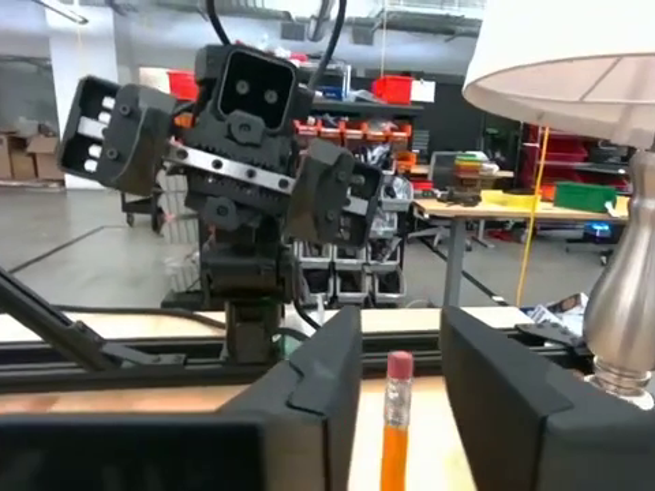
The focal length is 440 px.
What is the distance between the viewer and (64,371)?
1.412 ft

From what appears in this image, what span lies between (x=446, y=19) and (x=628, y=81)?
5.176 m

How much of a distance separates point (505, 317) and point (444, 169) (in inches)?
81.04

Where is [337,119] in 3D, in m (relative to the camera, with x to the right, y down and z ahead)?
(0.051, -0.576, 2.018)

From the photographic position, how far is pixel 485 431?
0.246 ft

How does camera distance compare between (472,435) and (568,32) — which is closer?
(472,435)

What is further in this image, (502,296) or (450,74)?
(450,74)

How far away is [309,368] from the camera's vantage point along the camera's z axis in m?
0.071

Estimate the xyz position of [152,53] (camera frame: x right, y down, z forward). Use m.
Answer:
(-1.994, -2.193, 5.169)

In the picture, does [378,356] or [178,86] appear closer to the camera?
[378,356]

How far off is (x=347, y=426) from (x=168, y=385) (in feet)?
1.337

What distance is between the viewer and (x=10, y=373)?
428mm

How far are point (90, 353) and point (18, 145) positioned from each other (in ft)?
20.684

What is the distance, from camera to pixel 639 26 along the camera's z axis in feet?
0.546

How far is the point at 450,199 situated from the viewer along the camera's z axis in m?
2.246

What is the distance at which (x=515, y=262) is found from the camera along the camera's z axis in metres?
3.691

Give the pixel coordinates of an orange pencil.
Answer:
[396,423]

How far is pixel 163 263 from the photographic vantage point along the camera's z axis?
3412mm
